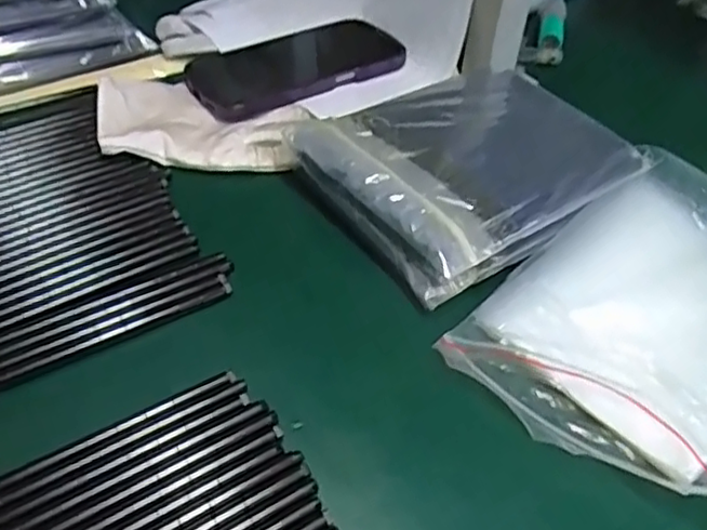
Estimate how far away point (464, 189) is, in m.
0.420
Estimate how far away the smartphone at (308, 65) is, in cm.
54.2
